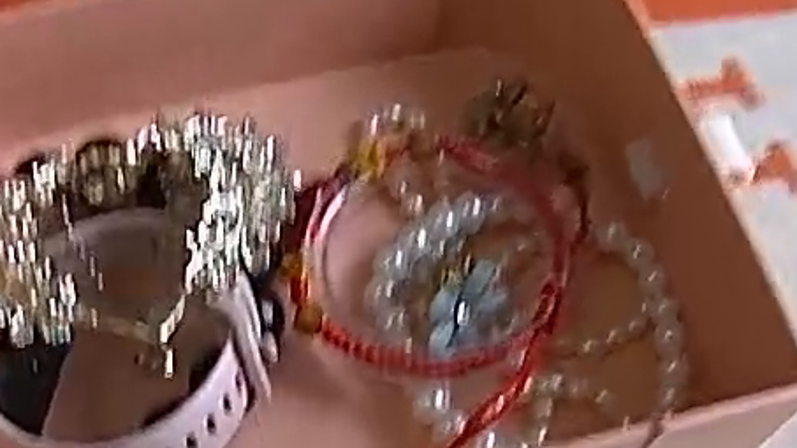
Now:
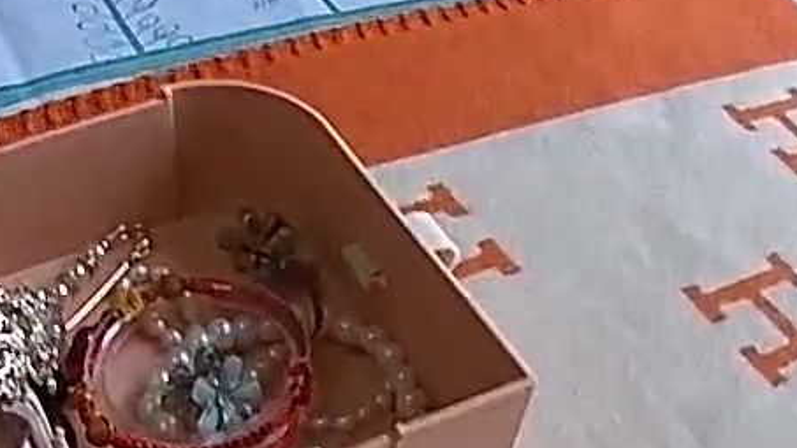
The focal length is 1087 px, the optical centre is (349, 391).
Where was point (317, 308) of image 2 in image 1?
[581, 208]
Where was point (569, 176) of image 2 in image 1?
out of view
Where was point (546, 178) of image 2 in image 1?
out of view
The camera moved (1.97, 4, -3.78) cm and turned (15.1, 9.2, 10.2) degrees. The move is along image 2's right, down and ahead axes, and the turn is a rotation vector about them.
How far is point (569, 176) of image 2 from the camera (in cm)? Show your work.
Match in image 1: out of view, so can't triangulate
Estimated depth ≈ 35.6 cm
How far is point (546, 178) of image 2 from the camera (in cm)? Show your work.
Match in image 1: out of view, so can't triangulate
Estimated depth ≈ 35.5 cm
